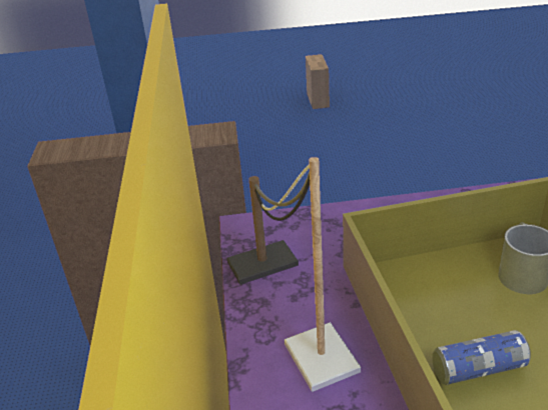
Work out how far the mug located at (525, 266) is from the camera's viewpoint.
Looks like 39.0in.
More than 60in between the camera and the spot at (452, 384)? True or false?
false
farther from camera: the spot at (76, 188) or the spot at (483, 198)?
The spot at (76, 188) is deeper.
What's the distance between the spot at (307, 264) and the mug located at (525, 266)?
Approximately 15.0in.
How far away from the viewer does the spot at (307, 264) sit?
44.6in, roughly.
